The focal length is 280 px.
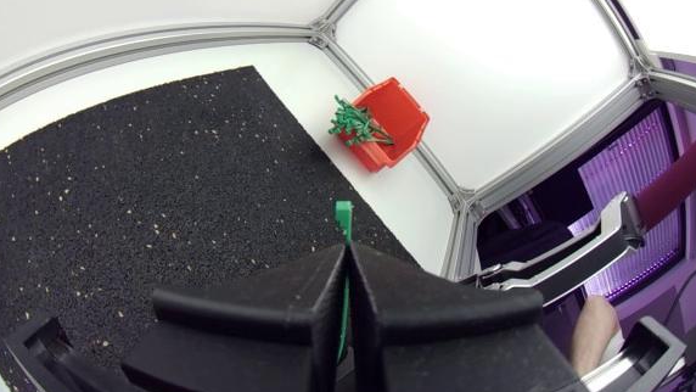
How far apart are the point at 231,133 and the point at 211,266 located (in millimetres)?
199

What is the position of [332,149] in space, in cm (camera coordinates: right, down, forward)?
(-3.0, -9.2, 53.8)

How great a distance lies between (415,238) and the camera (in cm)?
58.0

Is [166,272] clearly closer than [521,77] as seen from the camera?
Yes

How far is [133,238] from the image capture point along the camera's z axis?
0.218 m

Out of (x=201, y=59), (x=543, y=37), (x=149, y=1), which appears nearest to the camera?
(x=149, y=1)

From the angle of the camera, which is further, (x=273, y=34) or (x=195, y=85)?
(x=273, y=34)

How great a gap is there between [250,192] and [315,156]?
0.159m

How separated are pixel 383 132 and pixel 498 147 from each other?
351mm

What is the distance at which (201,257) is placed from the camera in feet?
0.866

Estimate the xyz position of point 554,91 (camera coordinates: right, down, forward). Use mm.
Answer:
(571, -273, 563)

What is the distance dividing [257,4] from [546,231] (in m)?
1.182

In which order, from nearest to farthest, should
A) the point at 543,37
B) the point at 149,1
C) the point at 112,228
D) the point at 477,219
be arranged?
1. the point at 112,228
2. the point at 149,1
3. the point at 543,37
4. the point at 477,219

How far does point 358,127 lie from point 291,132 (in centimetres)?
11.6

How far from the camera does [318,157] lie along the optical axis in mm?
479

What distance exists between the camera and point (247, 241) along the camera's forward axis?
31.4 centimetres

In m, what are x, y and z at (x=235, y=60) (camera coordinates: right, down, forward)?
(-0.227, -0.268, 0.472)

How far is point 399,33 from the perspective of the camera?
674 millimetres

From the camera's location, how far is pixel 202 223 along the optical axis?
0.931ft

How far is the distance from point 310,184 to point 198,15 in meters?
0.392

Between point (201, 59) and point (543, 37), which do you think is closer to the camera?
point (201, 59)

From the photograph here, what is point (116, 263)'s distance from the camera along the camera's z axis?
19.3 centimetres

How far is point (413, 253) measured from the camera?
54.4 centimetres
